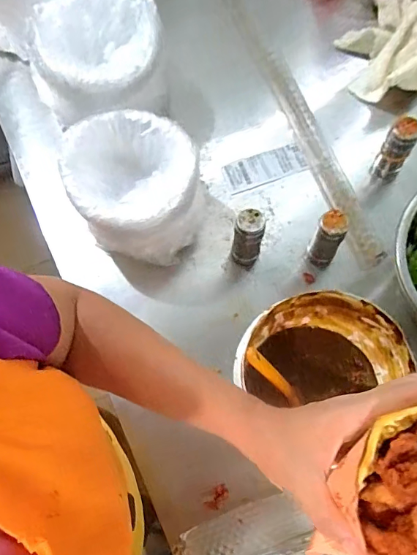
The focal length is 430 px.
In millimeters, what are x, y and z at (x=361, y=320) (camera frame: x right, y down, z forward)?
(175, 60, 508)

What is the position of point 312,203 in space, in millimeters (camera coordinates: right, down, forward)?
(158, -94, 738)

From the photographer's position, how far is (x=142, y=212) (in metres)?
0.609

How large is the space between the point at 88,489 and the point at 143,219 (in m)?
0.398

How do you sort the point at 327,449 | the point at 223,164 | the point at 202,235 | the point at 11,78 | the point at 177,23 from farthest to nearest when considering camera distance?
1. the point at 177,23
2. the point at 11,78
3. the point at 223,164
4. the point at 202,235
5. the point at 327,449

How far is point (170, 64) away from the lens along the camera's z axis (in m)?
1.081

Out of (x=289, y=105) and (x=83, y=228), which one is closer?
(x=289, y=105)

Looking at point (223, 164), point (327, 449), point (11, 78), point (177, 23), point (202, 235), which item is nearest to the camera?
point (327, 449)

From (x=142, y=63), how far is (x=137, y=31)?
0.208 ft

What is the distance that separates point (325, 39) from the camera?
1.000m

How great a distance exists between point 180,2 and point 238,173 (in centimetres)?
43.8

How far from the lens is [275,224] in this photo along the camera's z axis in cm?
72.0

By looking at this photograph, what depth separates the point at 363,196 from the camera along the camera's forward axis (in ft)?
2.599

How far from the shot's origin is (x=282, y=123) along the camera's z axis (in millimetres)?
797

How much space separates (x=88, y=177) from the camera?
65.2cm

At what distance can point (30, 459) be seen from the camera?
0.223m

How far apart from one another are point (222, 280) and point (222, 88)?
23.26 inches

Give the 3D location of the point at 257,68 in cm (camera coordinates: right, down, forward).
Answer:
(9.7, -40.4, 108.3)

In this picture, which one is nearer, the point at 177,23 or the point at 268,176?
the point at 268,176

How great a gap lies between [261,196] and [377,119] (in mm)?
235

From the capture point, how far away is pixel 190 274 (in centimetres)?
67.7

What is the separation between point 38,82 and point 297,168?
16.43 inches
